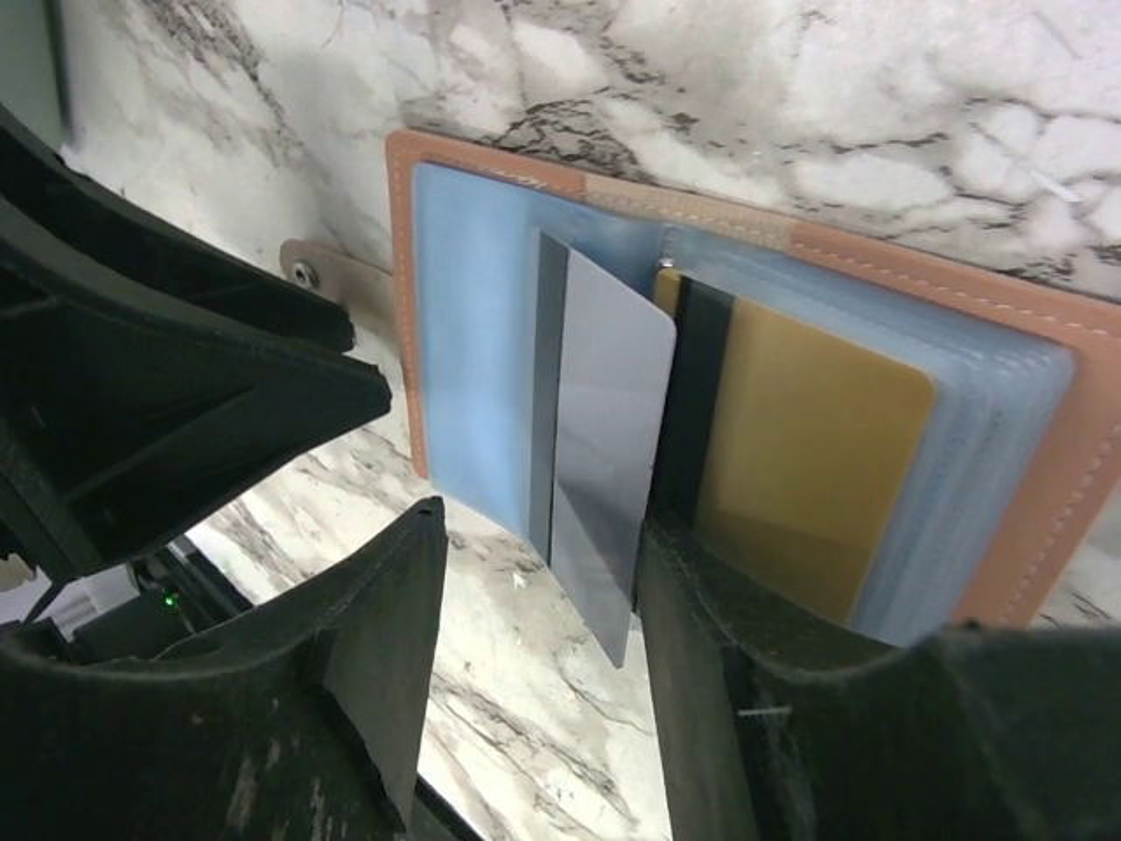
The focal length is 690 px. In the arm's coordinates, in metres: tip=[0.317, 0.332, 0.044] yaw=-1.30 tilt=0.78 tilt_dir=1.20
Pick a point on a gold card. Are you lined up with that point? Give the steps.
Gold card: at (815, 456)
Going straight down, the gripper lands at: (578, 489)
Gap right in the picture ≈ 0.053 m
Gap up in the picture ≈ 0.027 m
Picture right, in the arm's axes = (cos(yaw), sin(yaw)) = (cos(-1.30), sin(-1.30)) = (0.267, -0.964)
Picture up, in the arm's axes = (-sin(yaw), cos(yaw)) = (0.964, 0.267)
Move = gap right · picture right + gap up · picture up = 0.053 · (0.267, -0.964) + 0.027 · (0.964, 0.267) = (0.040, -0.044) m
Target = tip + move = (0.317, 0.332) + (0.040, -0.044) = (0.357, 0.288) m
Length of the move = √(0.040² + (-0.044)²) = 0.059 m
Lined up (within 0.02 m)? 0.059 ≥ 0.02, so no
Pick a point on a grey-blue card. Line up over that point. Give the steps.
Grey-blue card: at (605, 412)
Going straight down, the gripper lands at: (578, 489)
Gap right in the picture ≈ 0.008 m
Gap up in the picture ≈ 0.022 m
Picture right, in the arm's axes = (cos(yaw), sin(yaw)) = (cos(-1.30), sin(-1.30)) = (0.267, -0.964)
Picture up, in the arm's axes = (-sin(yaw), cos(yaw)) = (0.964, 0.267)
Move = gap right · picture right + gap up · picture up = 0.008 · (0.267, -0.964) + 0.022 · (0.964, 0.267) = (0.023, -0.002) m
Target = tip + move = (0.317, 0.332) + (0.023, -0.002) = (0.340, 0.330) m
Length of the move = √(0.023² + (-0.002)²) = 0.023 m
Lined up before the move (within 0.02 m)? 0.023 ≥ 0.02, so no
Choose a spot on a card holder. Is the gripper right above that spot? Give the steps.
Card holder: at (1034, 395)
Going straight down, the gripper lands at: (578, 489)
Gap right in the picture ≈ 0.080 m
Gap up in the picture ≈ 0.043 m
Picture right, in the arm's axes = (cos(yaw), sin(yaw)) = (cos(-1.30), sin(-1.30)) = (0.267, -0.964)
Picture up, in the arm's axes = (-sin(yaw), cos(yaw)) = (0.964, 0.267)
Move = gap right · picture right + gap up · picture up = 0.080 · (0.267, -0.964) + 0.043 · (0.964, 0.267) = (0.063, -0.066) m
Target = tip + move = (0.317, 0.332) + (0.063, -0.066) = (0.380, 0.266) m
Length of the move = √(0.063² + (-0.066)²) = 0.091 m
Lined up (within 0.02 m)? 0.091 ≥ 0.02, so no
